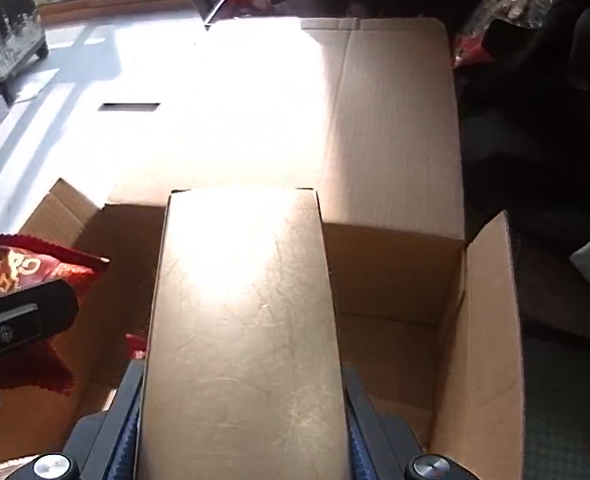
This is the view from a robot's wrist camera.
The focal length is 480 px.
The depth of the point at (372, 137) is 30.9 centimetres.
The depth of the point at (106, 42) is 165.8 centimetres.
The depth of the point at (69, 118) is 130.4 centimetres.
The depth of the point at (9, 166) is 117.8 centimetres.
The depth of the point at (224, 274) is 11.4 centimetres.
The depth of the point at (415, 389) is 28.6 centimetres.
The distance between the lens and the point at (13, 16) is 138.9 centimetres.
